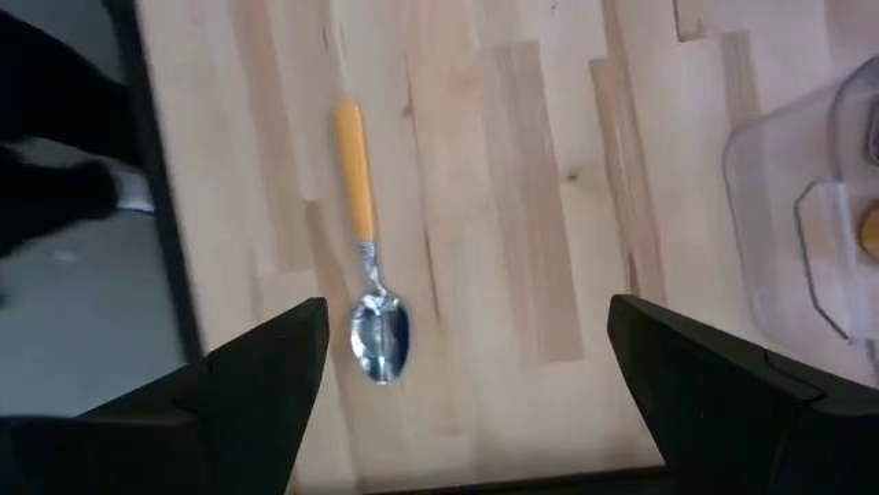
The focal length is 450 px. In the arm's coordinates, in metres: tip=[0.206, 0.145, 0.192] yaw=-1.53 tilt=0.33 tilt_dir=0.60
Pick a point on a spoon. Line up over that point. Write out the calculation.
Spoon: pixel (379, 318)
Going straight down, the gripper lands at: (505, 248)
Gap right in the image: about -0.083 m
Gap up in the image: about -0.048 m
Image right, in the arm's axes = (cos(yaw), sin(yaw)) = (cos(-1.53), sin(-1.53)) = (0.041, -0.999)
Image up, in the arm's axes = (-sin(yaw), cos(yaw)) = (0.999, 0.041)
Move = gap right * image right + gap up * image up = -0.083 * (0.041, -0.999) + (-0.048) * (0.999, 0.041) = (-0.051, 0.081) m
Target = tip + move = (0.206, 0.145) + (-0.051, 0.081) = (0.155, 0.226) m
Distance to move = sqrt((-0.051)^2 + 0.081^2) = 0.096 m
Lined up already (within 0.02 m)? 0.096 >= 0.02, so no
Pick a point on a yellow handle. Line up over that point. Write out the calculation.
Yellow handle: pixel (349, 116)
Going straight down, the gripper lands at: (505, 248)
Gap right in the image: about -0.107 m
Gap up in the image: about 0.090 m
Image right, in the arm's axes = (cos(yaw), sin(yaw)) = (cos(-1.53), sin(-1.53)) = (0.041, -0.999)
Image up, in the arm's axes = (-sin(yaw), cos(yaw)) = (0.999, 0.041)
Move = gap right * image right + gap up * image up = -0.107 * (0.041, -0.999) + 0.090 * (0.999, 0.041) = (0.086, 0.111) m
Target = tip + move = (0.206, 0.145) + (0.086, 0.111) = (0.292, 0.256) m
Distance to move = sqrt(0.086^2 + 0.111^2) = 0.140 m
Lined up already (within 0.02 m)? 0.140 >= 0.02, so no
